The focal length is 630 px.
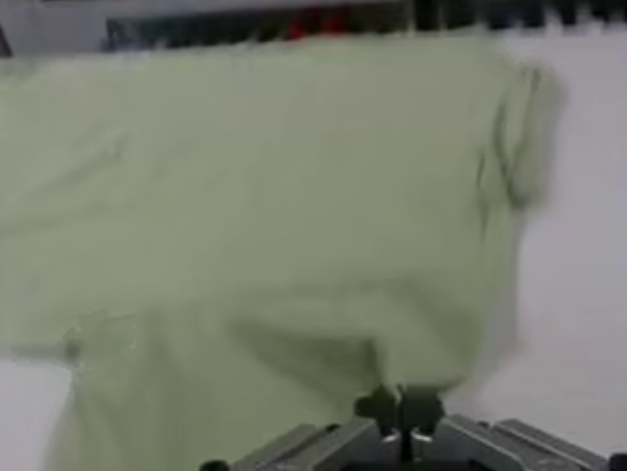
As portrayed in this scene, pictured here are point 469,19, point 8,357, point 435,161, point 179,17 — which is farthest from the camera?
point 179,17

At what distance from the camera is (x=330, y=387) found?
0.848 feet

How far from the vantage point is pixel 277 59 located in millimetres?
626

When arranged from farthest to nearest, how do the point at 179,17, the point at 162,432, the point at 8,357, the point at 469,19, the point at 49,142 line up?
1. the point at 179,17
2. the point at 469,19
3. the point at 49,142
4. the point at 8,357
5. the point at 162,432

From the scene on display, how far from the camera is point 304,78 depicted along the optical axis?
1.887 ft

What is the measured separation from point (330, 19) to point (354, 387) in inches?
53.88

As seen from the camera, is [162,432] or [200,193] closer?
[162,432]

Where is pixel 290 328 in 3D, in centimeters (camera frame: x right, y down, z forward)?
(-1.0, 4.3, 29.1)

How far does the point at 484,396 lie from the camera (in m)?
0.241

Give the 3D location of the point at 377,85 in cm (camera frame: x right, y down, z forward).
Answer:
(5.5, -12.6, 53.2)

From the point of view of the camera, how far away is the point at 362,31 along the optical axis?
150.1 centimetres

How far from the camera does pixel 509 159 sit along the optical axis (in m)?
0.395

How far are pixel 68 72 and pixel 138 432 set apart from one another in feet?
1.791

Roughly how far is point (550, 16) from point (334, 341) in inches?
50.00

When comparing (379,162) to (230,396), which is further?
(379,162)

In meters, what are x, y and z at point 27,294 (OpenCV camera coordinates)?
(-0.154, 0.033, 0.356)

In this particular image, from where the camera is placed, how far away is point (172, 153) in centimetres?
48.2

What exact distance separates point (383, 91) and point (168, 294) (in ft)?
0.906

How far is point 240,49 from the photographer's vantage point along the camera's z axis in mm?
679

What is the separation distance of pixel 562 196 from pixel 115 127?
0.369 m

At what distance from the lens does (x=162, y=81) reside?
62.4cm

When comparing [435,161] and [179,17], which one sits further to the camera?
[179,17]

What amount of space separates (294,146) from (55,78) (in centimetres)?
35.2
